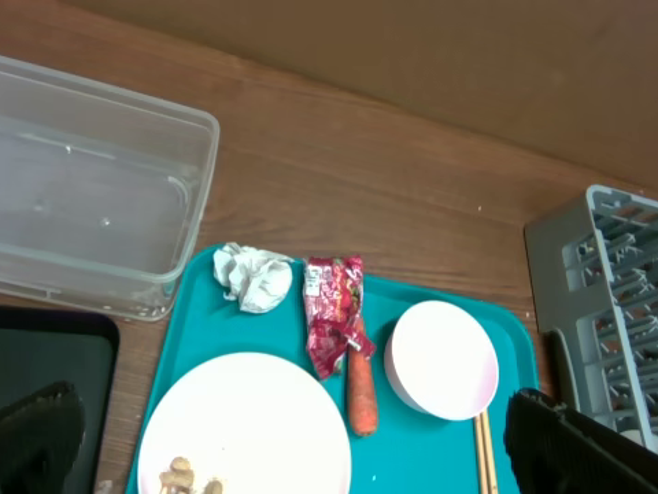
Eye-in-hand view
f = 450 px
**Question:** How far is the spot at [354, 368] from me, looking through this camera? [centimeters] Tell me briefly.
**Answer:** The camera sees the spot at [354, 368] at a depth of 45.1 centimeters.

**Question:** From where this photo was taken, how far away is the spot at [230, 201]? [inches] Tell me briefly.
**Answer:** Relative to the camera, the spot at [230, 201] sits at a depth of 20.4 inches.

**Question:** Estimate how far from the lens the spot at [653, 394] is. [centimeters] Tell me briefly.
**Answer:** The range from the camera to the spot at [653, 394] is 57.0 centimeters.

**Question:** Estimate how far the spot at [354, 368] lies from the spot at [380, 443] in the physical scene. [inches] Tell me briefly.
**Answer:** Measured in 3D, the distance from the spot at [380, 443] to the spot at [354, 368] is 3.1 inches.

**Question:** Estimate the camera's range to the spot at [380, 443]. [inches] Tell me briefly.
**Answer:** The depth of the spot at [380, 443] is 17.5 inches.

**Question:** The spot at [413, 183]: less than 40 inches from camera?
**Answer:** yes

